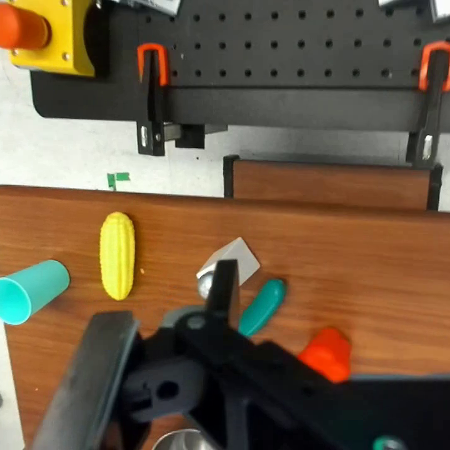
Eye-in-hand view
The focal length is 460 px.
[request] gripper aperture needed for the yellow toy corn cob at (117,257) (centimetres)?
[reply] ~3.6 cm.
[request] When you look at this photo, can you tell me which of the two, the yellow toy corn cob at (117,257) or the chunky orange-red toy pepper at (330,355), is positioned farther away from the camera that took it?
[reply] The yellow toy corn cob.
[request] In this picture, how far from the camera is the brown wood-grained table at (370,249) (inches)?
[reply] ~16.6 in.
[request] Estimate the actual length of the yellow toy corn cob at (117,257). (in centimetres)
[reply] ~9.2 cm.
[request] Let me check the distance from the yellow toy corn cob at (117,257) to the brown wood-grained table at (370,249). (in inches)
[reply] ~9.9 in.
